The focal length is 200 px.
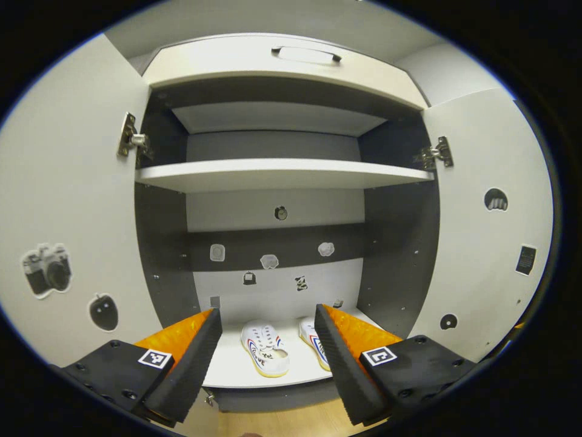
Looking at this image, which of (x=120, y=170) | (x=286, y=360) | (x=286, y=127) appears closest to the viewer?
(x=120, y=170)

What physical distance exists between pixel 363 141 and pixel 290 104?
0.940 feet

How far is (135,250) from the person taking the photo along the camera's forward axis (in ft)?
0.586

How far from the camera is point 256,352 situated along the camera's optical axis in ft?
1.065

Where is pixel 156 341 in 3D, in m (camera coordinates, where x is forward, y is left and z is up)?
(0.070, 0.075, -0.082)

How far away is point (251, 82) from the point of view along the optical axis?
22.7 cm

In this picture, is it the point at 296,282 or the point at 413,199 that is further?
the point at 296,282

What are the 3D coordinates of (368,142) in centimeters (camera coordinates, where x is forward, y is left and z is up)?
(48.4, -22.9, 24.3)

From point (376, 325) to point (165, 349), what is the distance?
0.573 meters

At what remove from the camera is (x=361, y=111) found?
0.340 m

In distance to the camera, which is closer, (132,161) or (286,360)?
(132,161)

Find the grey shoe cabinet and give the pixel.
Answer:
(273, 60)

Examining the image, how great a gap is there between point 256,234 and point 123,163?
0.378 metres

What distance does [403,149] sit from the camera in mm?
367

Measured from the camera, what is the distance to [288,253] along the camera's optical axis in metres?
0.520

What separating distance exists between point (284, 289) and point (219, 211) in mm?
308

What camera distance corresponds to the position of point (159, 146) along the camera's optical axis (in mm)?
263

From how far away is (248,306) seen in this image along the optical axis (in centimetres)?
50.9
